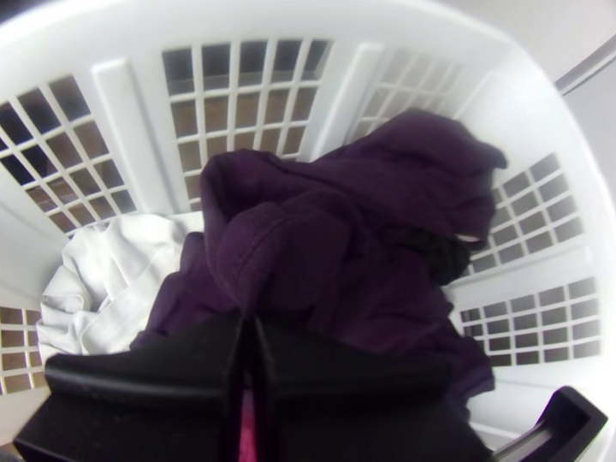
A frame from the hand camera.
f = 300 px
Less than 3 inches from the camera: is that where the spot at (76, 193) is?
nope
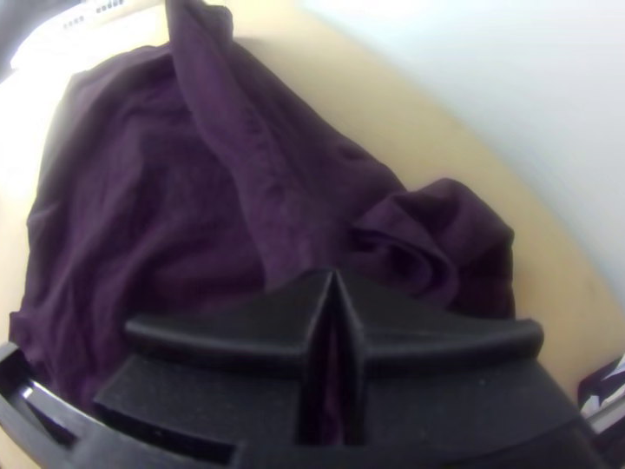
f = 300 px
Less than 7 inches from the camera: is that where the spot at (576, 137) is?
nope
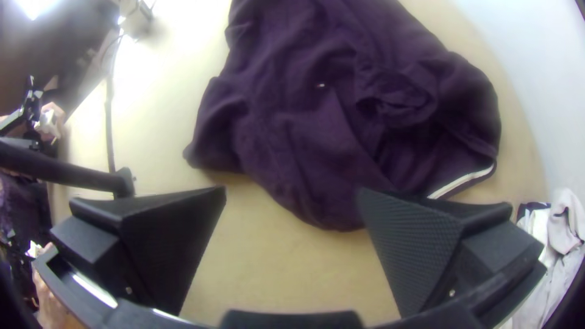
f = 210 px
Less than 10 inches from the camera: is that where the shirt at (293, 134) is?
yep
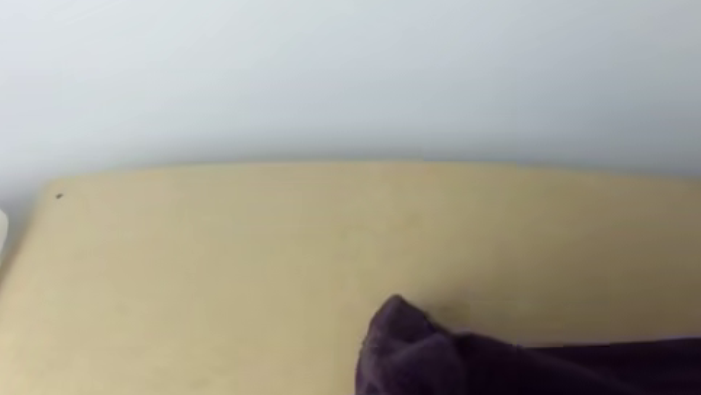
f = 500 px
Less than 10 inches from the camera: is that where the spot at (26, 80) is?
nope
